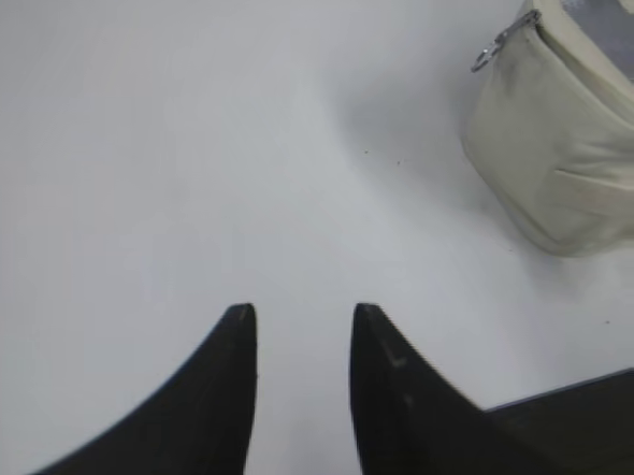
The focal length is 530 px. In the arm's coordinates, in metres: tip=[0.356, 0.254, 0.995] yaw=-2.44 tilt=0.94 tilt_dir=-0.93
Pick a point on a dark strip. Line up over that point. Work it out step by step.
Dark strip: at (574, 388)
Going straight down, the gripper lands at: (264, 471)
Gap right in the image: about 0.198 m
Gap up in the image: about 0.050 m
Image right, in the arm's axes = (cos(yaw), sin(yaw)) = (cos(-2.44), sin(-2.44)) = (-0.764, -0.645)
Image up, in the arm's axes = (-sin(yaw), cos(yaw)) = (0.645, -0.764)
Move = gap right * image right + gap up * image up = 0.198 * (-0.764, -0.645) + 0.050 * (0.645, -0.764) = (-0.119, -0.166) m
New position = tip + move = (0.356, 0.254) + (-0.119, -0.166) = (0.237, 0.088) m
Distance to move = sqrt((-0.119)^2 + (-0.166)^2) = 0.204 m
Lined up already (within 0.02 m)? 0.204 >= 0.02, so no
